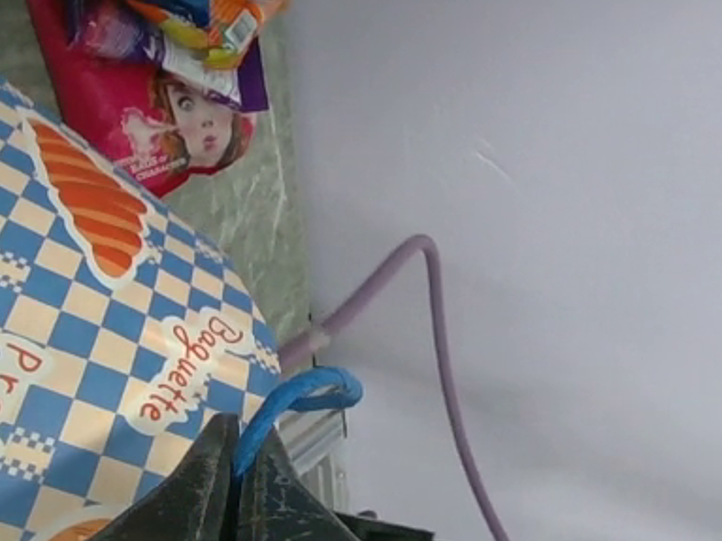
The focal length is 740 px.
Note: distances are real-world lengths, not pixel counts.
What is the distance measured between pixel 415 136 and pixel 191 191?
266 millimetres

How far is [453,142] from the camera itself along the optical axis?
799 millimetres

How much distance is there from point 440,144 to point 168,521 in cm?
74.3

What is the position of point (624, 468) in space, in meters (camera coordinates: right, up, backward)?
(0.285, -0.216, -0.817)

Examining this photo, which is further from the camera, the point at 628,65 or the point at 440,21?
the point at 440,21

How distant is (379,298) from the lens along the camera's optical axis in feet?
2.878

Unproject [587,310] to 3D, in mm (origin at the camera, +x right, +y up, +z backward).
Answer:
(230, -42, -786)

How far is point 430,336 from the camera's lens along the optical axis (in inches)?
33.97

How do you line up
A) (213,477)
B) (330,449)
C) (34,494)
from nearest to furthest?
(213,477), (34,494), (330,449)

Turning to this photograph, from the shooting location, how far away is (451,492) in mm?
908

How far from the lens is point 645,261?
0.752m

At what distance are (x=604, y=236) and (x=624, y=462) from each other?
0.251m

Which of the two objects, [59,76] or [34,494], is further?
[59,76]

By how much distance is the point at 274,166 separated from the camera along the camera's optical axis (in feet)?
2.584

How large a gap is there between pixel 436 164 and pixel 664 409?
0.346m

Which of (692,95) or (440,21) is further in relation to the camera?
(440,21)

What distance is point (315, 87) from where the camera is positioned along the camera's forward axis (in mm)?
848

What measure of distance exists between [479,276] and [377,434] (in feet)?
0.815

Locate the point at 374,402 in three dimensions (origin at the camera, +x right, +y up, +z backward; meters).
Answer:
(0.015, -0.165, -0.917)

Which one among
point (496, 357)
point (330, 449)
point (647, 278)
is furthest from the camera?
point (330, 449)

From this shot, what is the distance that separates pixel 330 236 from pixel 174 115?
1.174ft

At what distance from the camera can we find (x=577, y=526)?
857 mm

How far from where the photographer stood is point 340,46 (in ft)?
2.707
